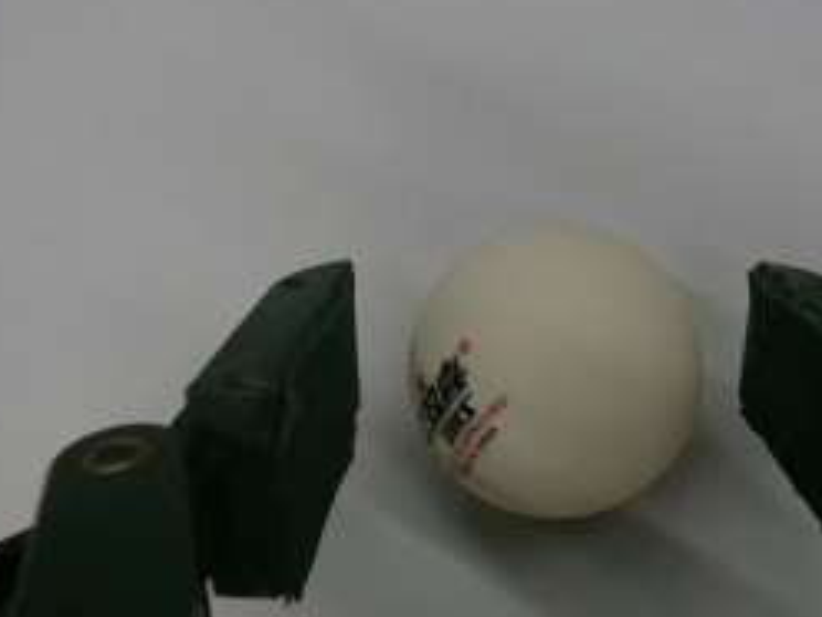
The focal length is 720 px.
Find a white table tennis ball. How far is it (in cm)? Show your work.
Pixel: (555, 343)
Edges: (409, 371), (701, 371)
Span in pixels = 701 − 409 = 292 px
True span ≈ 3.6 cm
Depth = focal length × true span ÷ span in pixels = 720 × 3.6 ÷ 292 = 8.9 cm
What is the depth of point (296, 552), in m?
0.069
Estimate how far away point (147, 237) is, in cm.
12.9
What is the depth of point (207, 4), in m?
0.150
